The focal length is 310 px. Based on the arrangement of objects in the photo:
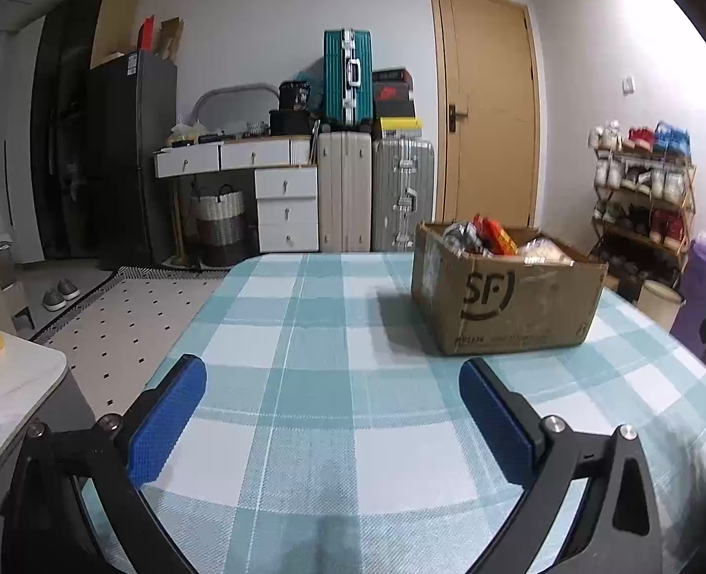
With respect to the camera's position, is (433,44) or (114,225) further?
(433,44)

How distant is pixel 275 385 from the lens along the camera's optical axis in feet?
0.841

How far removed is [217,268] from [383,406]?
171.6cm

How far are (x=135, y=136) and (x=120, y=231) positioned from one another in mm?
636

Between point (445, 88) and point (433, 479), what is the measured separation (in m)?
2.375

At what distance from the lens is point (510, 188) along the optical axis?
217.8 centimetres

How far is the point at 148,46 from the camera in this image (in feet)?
4.213

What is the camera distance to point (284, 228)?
5.561 feet

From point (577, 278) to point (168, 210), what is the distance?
213.8 cm

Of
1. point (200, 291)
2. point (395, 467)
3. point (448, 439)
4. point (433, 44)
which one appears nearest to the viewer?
point (395, 467)

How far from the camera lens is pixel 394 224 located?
169.5 centimetres

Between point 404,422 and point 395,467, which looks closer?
point 395,467

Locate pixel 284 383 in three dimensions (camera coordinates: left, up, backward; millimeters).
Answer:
(60, -87, -259)

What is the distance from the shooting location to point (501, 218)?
7.478 feet

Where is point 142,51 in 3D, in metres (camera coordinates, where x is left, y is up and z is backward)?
(1.260, 1.423, -1.083)

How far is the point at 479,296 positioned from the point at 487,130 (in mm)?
2288

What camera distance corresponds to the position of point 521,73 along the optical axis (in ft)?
5.810

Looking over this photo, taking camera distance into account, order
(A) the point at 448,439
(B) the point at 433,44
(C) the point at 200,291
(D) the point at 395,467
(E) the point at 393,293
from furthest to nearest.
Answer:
(B) the point at 433,44
(C) the point at 200,291
(E) the point at 393,293
(A) the point at 448,439
(D) the point at 395,467

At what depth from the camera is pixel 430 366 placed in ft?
0.940

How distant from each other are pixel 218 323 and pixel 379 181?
1.443 metres

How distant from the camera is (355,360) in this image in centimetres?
29.6

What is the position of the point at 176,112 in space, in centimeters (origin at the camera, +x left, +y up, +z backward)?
(127.6, 126.5, -167.5)
